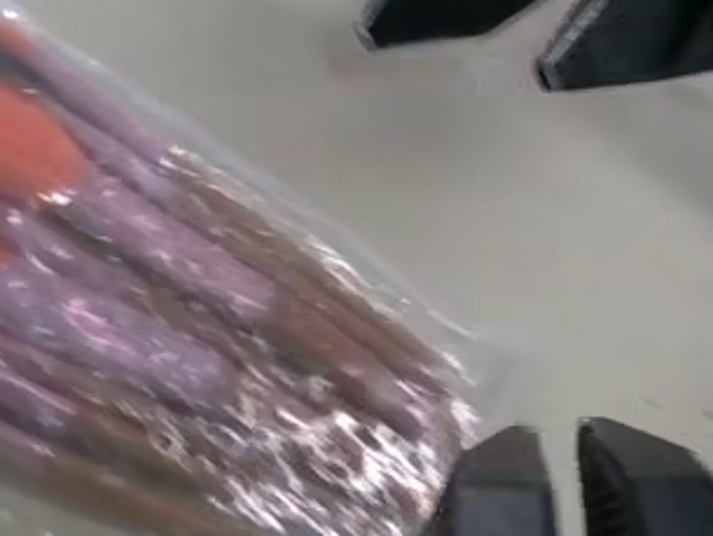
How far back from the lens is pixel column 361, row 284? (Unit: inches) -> Roughly 7.3 in from the viewpoint.
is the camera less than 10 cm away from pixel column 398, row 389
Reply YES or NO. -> NO
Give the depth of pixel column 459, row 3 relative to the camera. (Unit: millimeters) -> 213 mm.
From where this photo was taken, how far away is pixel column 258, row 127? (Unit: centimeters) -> Close to 19.7 cm.
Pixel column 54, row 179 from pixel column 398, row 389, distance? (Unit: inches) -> Close to 2.8 in.
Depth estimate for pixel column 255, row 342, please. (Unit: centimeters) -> It's about 16.8 cm away.
